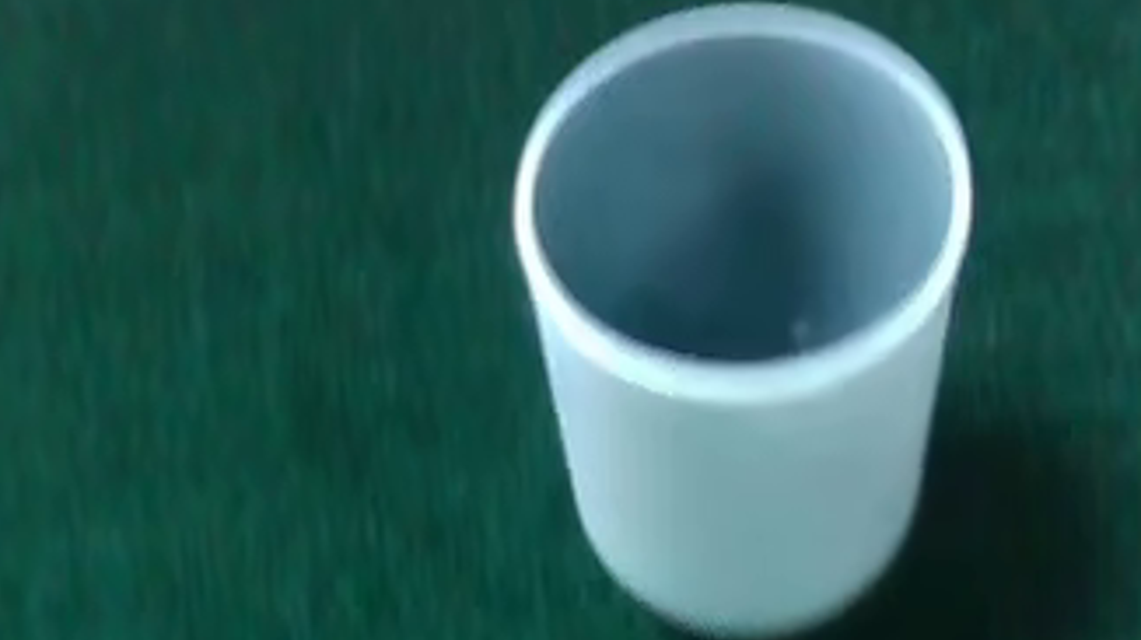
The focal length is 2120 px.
Input: How far does the cup at pixel (743, 183) lie from the point of view of this shot? Spell it out.
Output: three hundred eighty-one millimetres
Input: Actual length of the cup at pixel (743, 183), please. Spell it out.
Output: one hundred sixteen millimetres
Input: Would the cup at pixel (743, 183) go between two walls 95 millimetres apart? Return a boolean.
Output: true
